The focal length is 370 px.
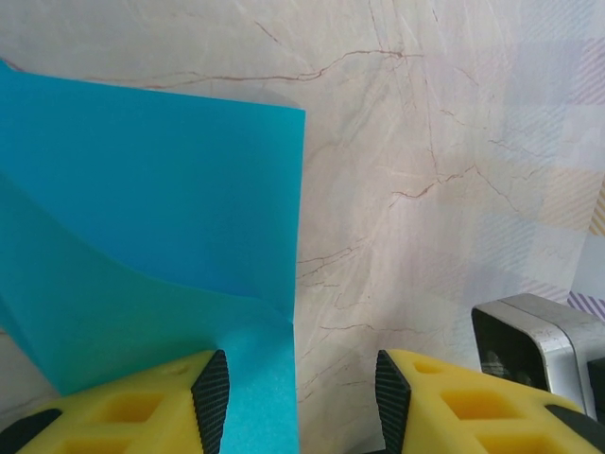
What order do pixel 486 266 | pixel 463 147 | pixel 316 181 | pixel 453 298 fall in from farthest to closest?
pixel 486 266 → pixel 453 298 → pixel 463 147 → pixel 316 181

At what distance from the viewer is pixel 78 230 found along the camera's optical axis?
63mm

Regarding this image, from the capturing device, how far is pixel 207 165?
7.5 cm

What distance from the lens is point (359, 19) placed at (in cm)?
9.9

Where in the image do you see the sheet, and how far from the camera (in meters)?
(151, 218), 0.070 meters

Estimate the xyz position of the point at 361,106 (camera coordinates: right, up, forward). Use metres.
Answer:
(0.019, 0.036, 0.108)

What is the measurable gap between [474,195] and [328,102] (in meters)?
0.117

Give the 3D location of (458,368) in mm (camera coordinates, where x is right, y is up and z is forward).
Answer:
(34, -29, 77)

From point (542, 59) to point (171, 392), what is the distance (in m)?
0.244

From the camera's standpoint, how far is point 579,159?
0.333 metres

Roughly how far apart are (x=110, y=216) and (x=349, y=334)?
0.311ft

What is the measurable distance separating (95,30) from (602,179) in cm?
56.3

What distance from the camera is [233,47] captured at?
0.076m

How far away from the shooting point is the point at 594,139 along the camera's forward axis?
1.169 feet

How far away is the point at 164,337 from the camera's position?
79 mm

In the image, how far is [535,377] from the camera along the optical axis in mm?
112

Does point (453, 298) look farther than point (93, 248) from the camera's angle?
Yes

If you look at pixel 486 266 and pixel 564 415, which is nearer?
pixel 564 415
